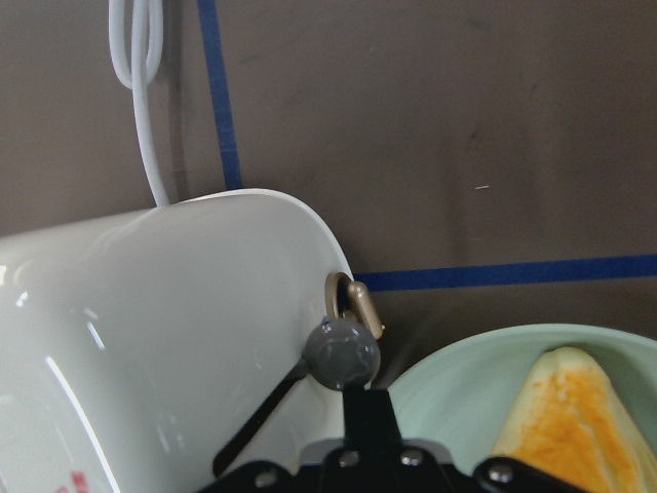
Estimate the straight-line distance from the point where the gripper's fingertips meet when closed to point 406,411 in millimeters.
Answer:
87

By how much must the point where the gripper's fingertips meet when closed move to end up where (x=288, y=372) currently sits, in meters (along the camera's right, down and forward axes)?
(-0.025, -0.019, -0.008)

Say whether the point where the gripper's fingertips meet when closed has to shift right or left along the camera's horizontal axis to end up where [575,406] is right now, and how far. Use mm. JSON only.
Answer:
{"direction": "right", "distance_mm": 87}

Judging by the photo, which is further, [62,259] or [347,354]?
[347,354]

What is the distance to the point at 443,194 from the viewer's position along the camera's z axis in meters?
0.226

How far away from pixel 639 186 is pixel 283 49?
0.174 meters

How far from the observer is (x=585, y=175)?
0.684 ft

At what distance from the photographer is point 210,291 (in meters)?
0.137

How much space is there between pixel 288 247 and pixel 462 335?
10.4cm

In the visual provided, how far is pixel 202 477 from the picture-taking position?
0.107 m

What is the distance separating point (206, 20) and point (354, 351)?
186 mm

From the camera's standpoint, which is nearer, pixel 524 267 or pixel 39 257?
pixel 39 257

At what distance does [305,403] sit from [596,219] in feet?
0.497

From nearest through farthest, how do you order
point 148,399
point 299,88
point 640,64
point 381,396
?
point 148,399
point 381,396
point 640,64
point 299,88

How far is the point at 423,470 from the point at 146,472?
0.061 m

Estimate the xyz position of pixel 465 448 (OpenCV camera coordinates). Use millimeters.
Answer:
(67, 105, 242)

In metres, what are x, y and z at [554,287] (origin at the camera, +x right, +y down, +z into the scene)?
(0.102, 0.020, 0.220)

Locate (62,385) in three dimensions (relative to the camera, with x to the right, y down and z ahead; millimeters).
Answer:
(-57, 30, 99)

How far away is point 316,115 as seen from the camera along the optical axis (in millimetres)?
236

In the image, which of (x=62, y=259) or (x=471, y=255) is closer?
(x=62, y=259)

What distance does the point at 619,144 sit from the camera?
203mm

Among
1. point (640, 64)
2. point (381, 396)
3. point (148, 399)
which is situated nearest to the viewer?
point (148, 399)

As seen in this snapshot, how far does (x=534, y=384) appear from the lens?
0.207 meters

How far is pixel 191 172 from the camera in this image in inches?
10.21

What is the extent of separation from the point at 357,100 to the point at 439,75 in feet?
0.130

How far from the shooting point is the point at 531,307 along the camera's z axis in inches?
8.83

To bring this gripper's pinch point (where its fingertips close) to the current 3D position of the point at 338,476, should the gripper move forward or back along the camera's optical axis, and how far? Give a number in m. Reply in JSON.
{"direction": "back", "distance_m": 0.053}
